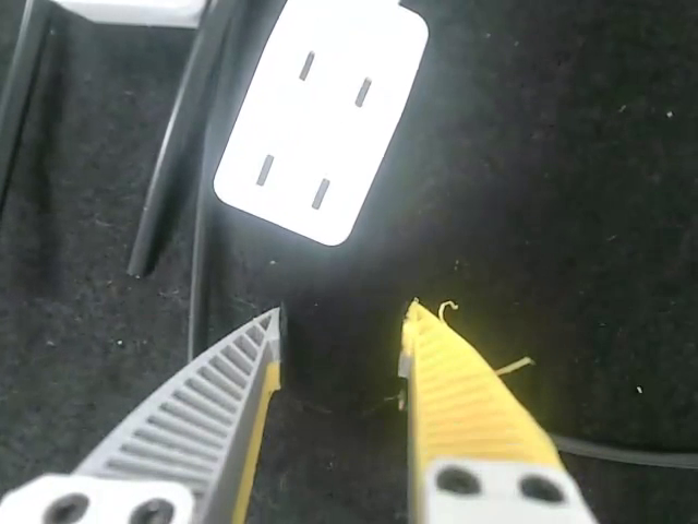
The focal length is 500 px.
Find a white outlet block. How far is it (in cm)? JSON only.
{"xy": [315, 121], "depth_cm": 9.7}
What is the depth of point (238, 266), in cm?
12.4
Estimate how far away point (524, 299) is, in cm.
12.9
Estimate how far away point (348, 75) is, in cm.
9.6
